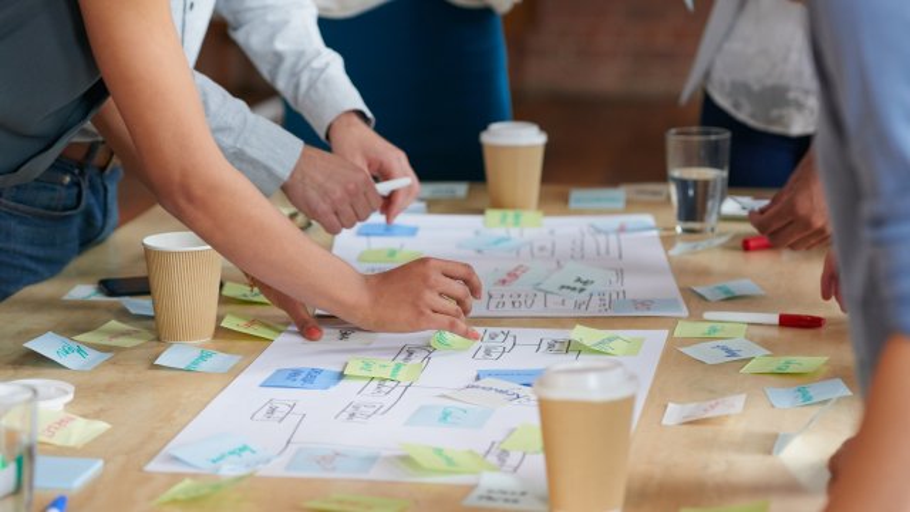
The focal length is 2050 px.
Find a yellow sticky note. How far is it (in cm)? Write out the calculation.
Position in the image: (448, 460)
Opposite edges: (401, 448), (498, 468)
Size in pixels = √((498 − 401)² + (468 − 448)²) = 99 px
Physical size ≈ 8.8 cm
Depth = focal length × physical size ÷ size in pixels = 2050 × 8.8 ÷ 99 = 182.2 cm
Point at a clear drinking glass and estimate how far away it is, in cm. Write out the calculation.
Position in the image: (697, 175)
Opposite edges: (696, 232), (698, 127)
Size in pixels = √((698 − 696)² + (232 − 127)²) = 105 px
Physical size ≈ 13.8 cm
Depth = focal length × physical size ÷ size in pixels = 2050 × 13.8 ÷ 105 = 269.4 cm
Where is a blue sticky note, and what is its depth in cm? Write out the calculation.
Position in the image: (222, 454)
Opposite edges: (169, 452), (272, 457)
Size in pixels = √((272 − 169)² + (457 − 452)²) = 103 px
Physical size ≈ 9.2 cm
Depth = focal length × physical size ÷ size in pixels = 2050 × 9.2 ÷ 103 = 183.1 cm
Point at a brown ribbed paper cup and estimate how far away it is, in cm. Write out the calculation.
Position in the image: (182, 286)
Opposite edges: (175, 232), (191, 342)
Size in pixels = √((191 − 175)² + (342 − 232)²) = 111 px
Physical size ≈ 11.8 cm
Depth = focal length × physical size ÷ size in pixels = 2050 × 11.8 ÷ 111 = 217.9 cm
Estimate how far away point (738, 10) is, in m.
3.055
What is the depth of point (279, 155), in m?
2.568
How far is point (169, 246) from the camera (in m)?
2.252
